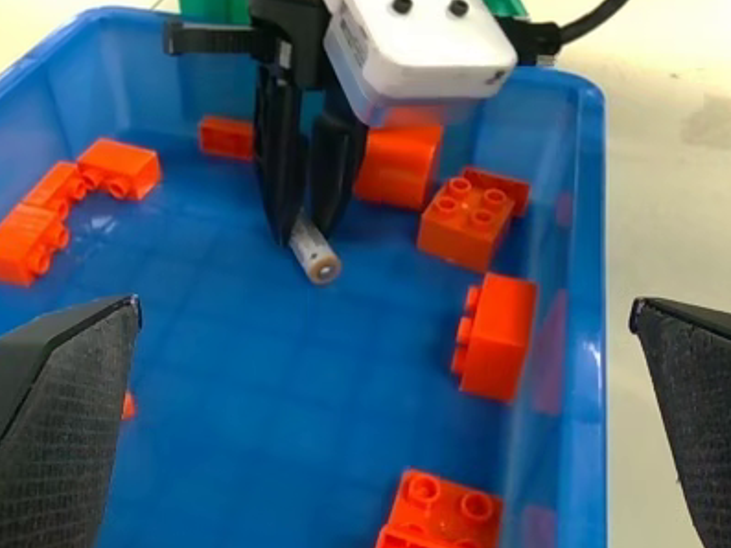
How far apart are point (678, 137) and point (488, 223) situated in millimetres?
178

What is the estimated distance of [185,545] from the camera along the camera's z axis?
20.1 centimetres

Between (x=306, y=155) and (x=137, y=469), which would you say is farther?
(x=306, y=155)

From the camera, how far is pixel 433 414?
239 mm

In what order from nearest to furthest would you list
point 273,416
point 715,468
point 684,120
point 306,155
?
point 715,468
point 273,416
point 306,155
point 684,120

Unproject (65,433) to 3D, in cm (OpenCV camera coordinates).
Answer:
(-3.1, 1.7, 7.4)

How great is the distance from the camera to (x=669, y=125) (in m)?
0.408

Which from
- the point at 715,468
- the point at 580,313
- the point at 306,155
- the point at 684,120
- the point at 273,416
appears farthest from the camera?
the point at 684,120

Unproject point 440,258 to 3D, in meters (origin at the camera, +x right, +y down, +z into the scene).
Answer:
(0.030, -0.006, 0.293)

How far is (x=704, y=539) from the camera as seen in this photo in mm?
89

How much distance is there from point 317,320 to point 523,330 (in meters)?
0.075

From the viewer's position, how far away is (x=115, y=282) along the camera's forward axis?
0.274 meters

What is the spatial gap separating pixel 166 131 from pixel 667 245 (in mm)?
235

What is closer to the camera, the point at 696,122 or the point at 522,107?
the point at 522,107

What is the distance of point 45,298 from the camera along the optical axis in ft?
0.870

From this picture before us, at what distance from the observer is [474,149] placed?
0.319 metres

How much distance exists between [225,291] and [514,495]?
129 millimetres

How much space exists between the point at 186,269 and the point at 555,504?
0.563 ft

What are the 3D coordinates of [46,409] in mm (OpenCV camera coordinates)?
(-31, 13, 69)

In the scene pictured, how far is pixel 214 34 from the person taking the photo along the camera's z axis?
0.254m

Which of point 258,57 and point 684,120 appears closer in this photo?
point 258,57

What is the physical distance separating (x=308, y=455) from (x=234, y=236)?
4.26 inches

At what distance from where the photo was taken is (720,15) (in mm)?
532
